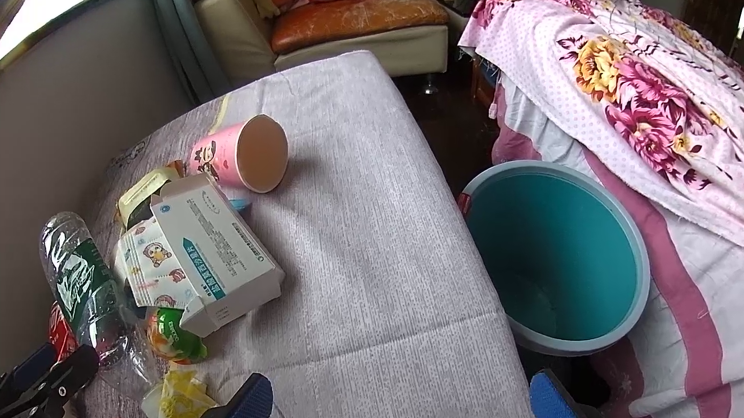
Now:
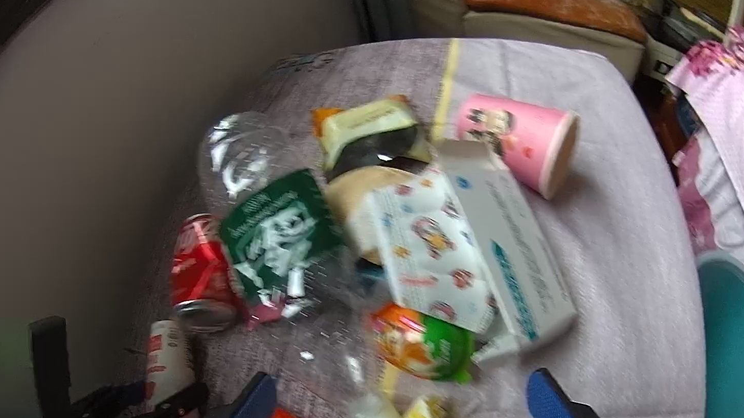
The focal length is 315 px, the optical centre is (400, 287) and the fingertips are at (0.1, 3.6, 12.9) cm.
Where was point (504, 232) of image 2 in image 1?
[197, 230]
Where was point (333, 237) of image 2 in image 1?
[103, 276]
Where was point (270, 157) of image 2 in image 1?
[71, 237]
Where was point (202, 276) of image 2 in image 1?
[63, 345]
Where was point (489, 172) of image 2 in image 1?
[196, 192]
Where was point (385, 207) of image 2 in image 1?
[127, 245]
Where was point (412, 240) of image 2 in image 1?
[142, 260]
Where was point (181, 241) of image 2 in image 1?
[51, 322]
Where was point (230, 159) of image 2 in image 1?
[53, 246]
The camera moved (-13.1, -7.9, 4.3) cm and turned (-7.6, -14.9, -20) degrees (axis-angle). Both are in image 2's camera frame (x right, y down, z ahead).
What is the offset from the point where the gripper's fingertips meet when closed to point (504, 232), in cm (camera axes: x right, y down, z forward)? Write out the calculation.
Match in image 1: (197, 230)
Lens distortion: too large to triangulate
Estimated depth ≈ 17.1 cm
Right of the camera ≈ 5.9 cm
Down from the camera ≈ -3.1 cm
From the fingertips = (right, down, depth) - fingertips = (5.9, -3.1, 17.1) - (0.1, 3.6, 12.9) = (5.8, -6.7, 4.2) cm
Would the fingertips close on that exact spot? no
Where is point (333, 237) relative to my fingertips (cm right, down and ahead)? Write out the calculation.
Match in image 1: (103, 276)
Lens distortion: too large to triangulate
Estimated depth ≈ 17.0 cm
Right of the camera = (x - centre x) · depth / focal length = (333 - 400) · 17.0 / 315 = -3.6 cm
Down from the camera = (y - centre y) · depth / focal length = (237 - 287) · 17.0 / 315 = -2.7 cm
From the fingertips = (right, down, depth) - fingertips = (-3.6, -2.7, 17.0) - (0.1, 3.6, 12.9) = (-3.7, -6.3, 4.1) cm
Would the fingertips close on that exact spot? no
